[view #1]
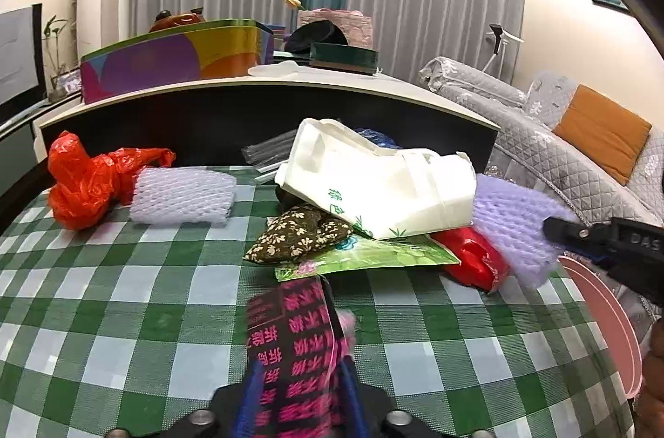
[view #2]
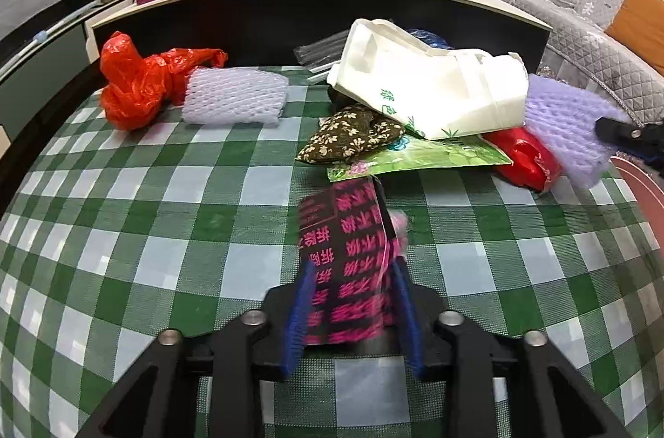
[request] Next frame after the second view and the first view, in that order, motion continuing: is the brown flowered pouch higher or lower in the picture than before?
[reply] lower
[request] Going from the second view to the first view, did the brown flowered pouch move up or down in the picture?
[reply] down
